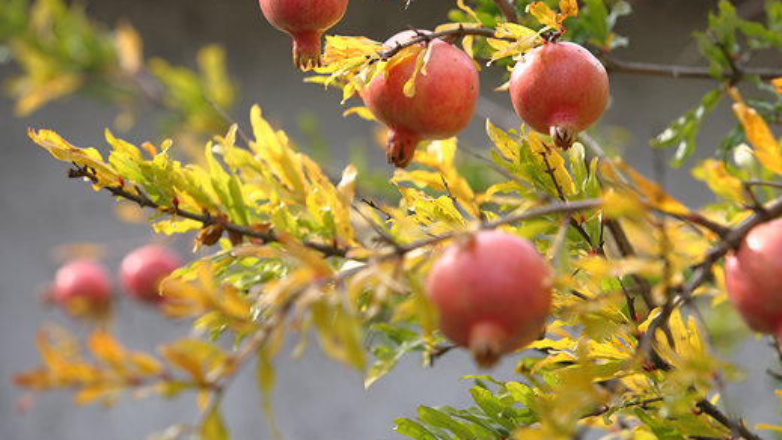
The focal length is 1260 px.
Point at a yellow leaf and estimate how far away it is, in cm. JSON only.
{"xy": [76, 155], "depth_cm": 85.5}
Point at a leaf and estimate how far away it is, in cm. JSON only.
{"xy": [761, 139], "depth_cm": 73.8}
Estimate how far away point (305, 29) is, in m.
0.894
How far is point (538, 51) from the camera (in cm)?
84.1
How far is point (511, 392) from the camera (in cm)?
92.7
